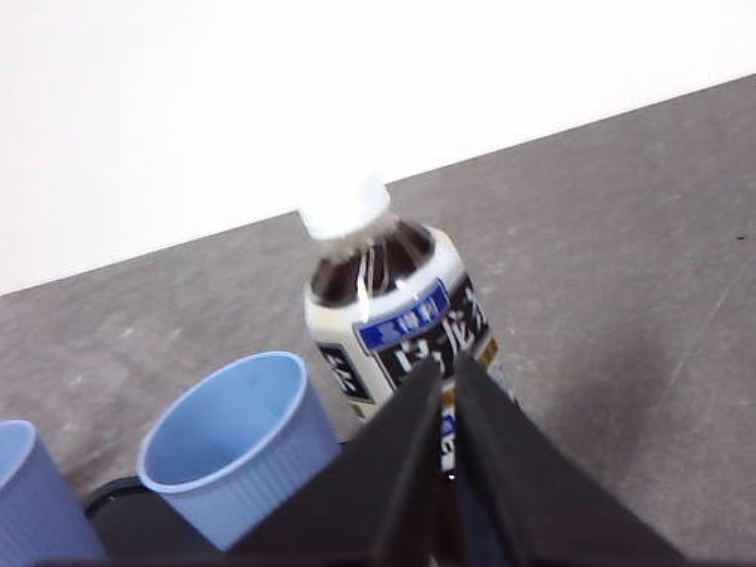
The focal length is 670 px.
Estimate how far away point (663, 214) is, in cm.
52.8
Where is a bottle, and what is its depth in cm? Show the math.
Position in the image: (391, 302)
Endpoints: (325, 358), (471, 285)
Apparent size = √((471 − 325)² + (358 − 285)²) = 163 px
True size ≈ 5.7 cm
Depth = focal length × true size ÷ apparent size = 670 × 5.7 ÷ 163 = 23.4 cm
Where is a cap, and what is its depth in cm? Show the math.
Position in the image: (340, 202)
Endpoints: (303, 219), (383, 184)
Apparent size = √((383 − 303)² + (219 − 184)²) = 87 px
True size ≈ 3.0 cm
Depth = focal length × true size ÷ apparent size = 670 × 3.0 ÷ 87 = 23.1 cm
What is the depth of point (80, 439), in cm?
55.9
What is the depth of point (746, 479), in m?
0.311
